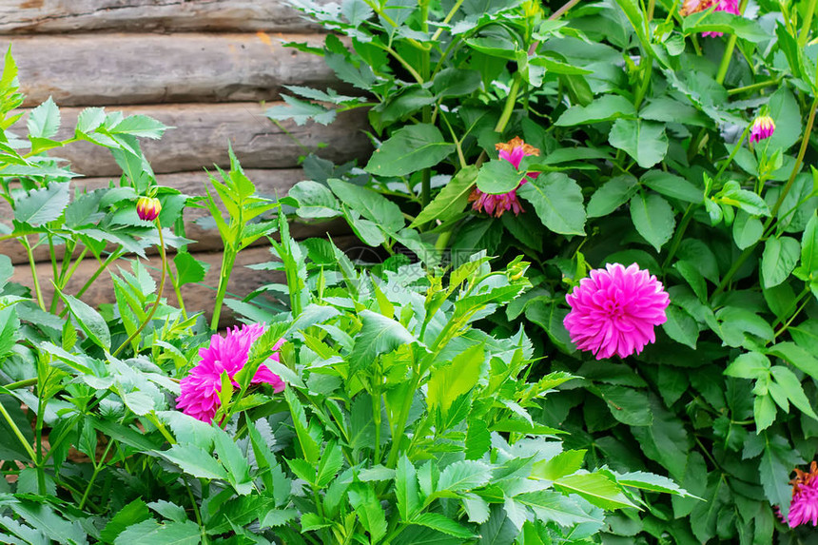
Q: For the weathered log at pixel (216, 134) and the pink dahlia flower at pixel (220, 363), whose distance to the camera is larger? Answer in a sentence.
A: The weathered log is deeper.
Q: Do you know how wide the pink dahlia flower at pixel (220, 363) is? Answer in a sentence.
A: My estimate is 0.12 m.
